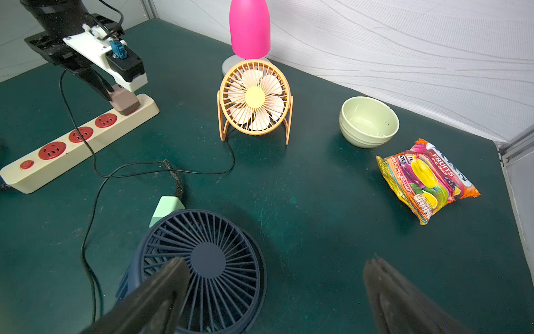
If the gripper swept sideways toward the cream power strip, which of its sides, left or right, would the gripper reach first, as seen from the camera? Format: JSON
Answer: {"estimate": "right"}
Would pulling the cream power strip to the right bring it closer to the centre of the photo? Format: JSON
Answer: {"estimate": "yes"}
